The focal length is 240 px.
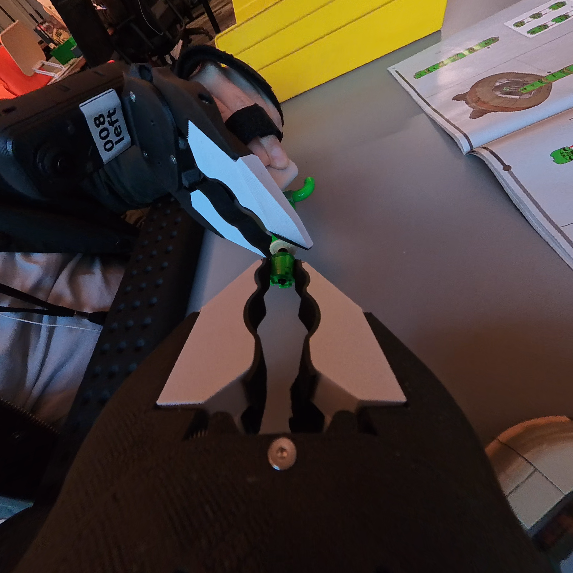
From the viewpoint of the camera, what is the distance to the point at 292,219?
0.144 metres

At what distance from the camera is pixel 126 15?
7.342 feet

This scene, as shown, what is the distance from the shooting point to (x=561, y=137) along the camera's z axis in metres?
0.170

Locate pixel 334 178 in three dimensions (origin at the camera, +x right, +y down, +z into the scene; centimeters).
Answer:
(5.1, -11.4, 25.6)

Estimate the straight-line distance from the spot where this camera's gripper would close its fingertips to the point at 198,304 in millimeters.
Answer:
130

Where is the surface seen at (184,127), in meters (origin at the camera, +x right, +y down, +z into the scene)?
(-0.063, -0.098, 0.148)

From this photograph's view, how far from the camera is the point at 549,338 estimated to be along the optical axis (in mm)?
135

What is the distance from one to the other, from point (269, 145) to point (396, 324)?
0.149 metres

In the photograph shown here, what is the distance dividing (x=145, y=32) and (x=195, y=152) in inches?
139.64

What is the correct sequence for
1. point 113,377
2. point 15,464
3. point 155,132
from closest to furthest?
point 155,132 → point 113,377 → point 15,464

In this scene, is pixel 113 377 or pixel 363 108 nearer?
pixel 113 377

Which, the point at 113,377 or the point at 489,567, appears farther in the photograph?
the point at 113,377

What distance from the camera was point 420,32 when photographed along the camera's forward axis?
0.305 metres

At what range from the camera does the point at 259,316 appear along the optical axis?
0.108 meters

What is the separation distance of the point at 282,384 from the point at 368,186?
7.77 inches

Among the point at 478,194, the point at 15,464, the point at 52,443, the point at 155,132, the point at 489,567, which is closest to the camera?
the point at 489,567

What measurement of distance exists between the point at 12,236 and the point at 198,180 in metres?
0.243

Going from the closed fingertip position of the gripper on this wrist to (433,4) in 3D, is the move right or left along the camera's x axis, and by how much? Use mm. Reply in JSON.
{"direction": "right", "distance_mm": 175}

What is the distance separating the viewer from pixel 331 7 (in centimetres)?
27.9

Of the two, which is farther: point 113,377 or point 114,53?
point 114,53

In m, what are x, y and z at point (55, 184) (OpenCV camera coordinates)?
(-0.140, -0.062, 0.146)

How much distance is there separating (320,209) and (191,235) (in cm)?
14.8

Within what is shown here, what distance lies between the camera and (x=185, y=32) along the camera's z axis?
3047mm

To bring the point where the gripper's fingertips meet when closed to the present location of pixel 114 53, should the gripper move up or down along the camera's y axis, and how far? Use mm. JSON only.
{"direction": "up", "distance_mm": 1869}

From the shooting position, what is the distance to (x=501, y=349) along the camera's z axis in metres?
0.140

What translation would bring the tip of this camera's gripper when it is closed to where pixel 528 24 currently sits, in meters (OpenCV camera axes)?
(0.253, -0.259, 0.097)

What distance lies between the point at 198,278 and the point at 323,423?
0.188m
